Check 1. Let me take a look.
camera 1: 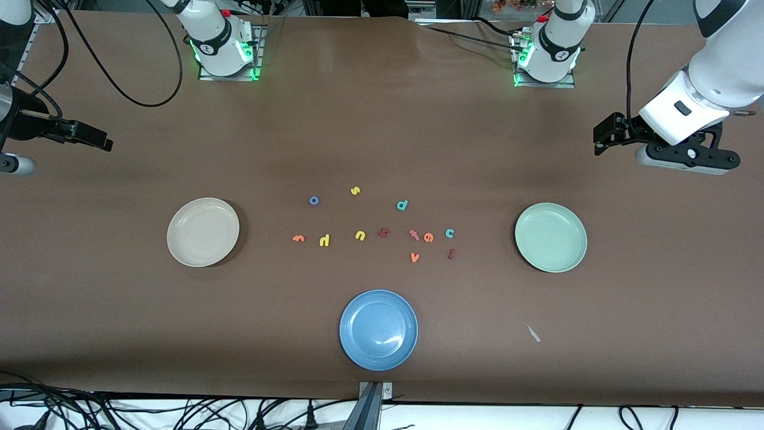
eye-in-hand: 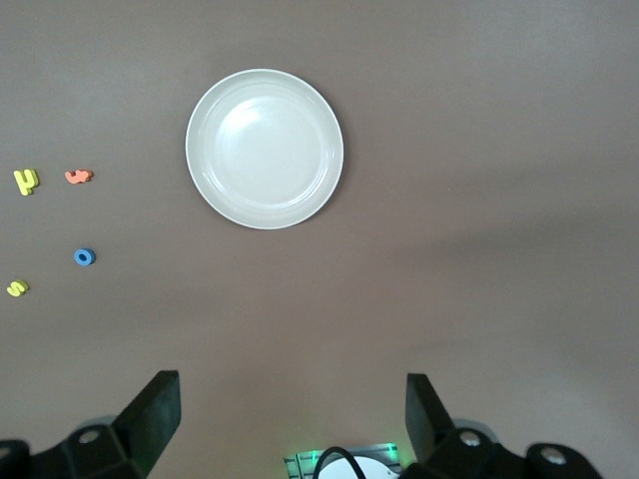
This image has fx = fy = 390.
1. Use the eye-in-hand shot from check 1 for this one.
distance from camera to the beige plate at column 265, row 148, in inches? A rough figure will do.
Around 20 inches.
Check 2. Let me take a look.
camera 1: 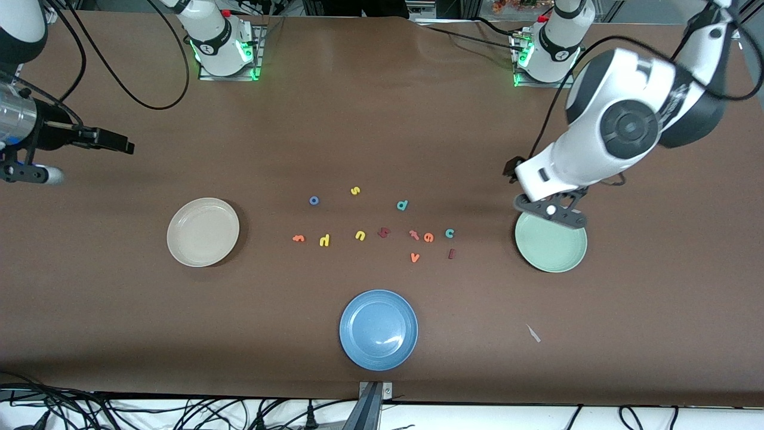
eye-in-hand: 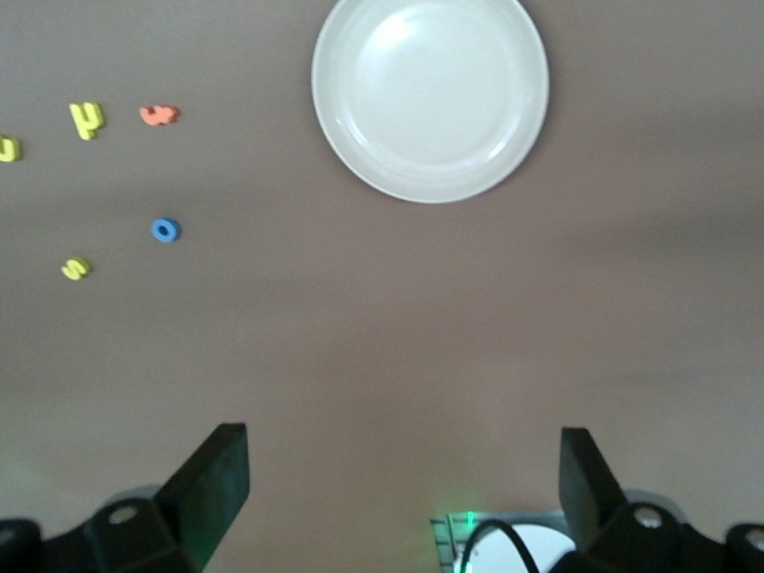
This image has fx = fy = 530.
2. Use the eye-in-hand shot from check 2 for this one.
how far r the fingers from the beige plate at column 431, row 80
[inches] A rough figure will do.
Around 14 inches.
